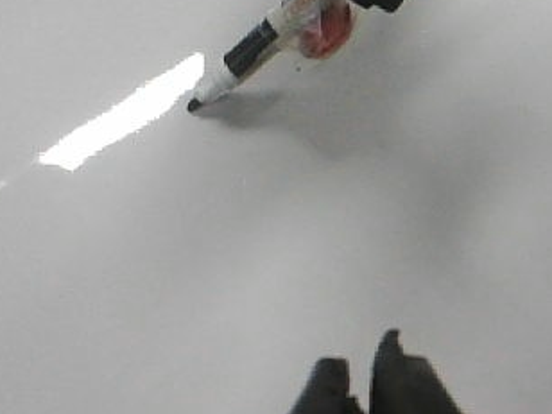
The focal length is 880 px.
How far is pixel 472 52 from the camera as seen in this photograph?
1.498 feet

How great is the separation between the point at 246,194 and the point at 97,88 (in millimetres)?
80

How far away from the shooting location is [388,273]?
0.43m

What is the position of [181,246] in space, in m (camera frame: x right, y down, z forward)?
(-0.042, 0.018, 0.401)

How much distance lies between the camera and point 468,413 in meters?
0.44

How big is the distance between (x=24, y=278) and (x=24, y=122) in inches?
2.56

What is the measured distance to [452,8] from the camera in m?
0.46

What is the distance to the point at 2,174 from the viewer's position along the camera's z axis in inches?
14.94

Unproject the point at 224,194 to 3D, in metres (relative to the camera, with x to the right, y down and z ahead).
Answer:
(-0.023, -0.006, 0.410)

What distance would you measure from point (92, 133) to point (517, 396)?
250 millimetres

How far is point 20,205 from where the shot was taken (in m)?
0.38

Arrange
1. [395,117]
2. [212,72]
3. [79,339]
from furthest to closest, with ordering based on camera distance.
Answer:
[395,117] → [212,72] → [79,339]

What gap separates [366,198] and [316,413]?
32.8 cm

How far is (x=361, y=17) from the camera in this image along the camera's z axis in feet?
1.44

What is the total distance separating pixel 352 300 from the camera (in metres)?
0.42

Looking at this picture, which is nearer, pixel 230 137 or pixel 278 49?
pixel 278 49

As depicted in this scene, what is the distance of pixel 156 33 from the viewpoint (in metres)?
0.41

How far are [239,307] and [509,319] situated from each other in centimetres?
14.7

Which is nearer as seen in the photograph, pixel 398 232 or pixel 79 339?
pixel 79 339

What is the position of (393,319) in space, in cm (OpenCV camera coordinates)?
(5.8, 5.6, 43.1)

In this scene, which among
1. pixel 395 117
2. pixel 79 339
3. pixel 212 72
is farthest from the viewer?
pixel 395 117
